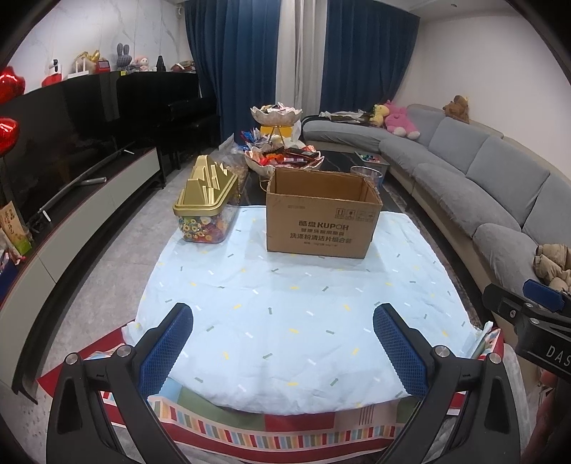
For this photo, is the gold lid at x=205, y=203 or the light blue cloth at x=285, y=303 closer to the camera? The light blue cloth.
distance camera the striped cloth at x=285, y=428 29.3 centimeters.
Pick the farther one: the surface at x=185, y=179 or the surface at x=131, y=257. The surface at x=185, y=179.
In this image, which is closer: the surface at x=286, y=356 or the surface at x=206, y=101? The surface at x=286, y=356.
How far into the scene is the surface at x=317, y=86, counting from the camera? 220.6 centimeters.
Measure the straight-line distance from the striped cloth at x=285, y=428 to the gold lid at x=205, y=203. 49.0 centimeters.
